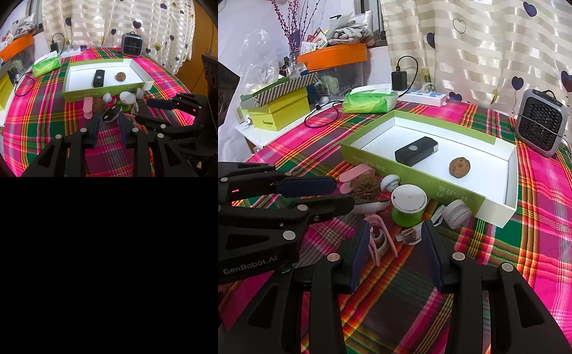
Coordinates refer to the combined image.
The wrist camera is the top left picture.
Q1. Depth check: which is nearer the camera, the power strip @ [70, 52] or the white knob @ [106, 97]? Answer in a sentence.
A1. The white knob is in front.

Q2. Width across the walnut @ [121, 76], please. Tell me briefly.
A2. 1.1 inches wide.

Q3. Can you tell how far the plaid cloth @ [41, 109] is from the camera? Tell me briefly.
A3. Close to 6.4 inches.

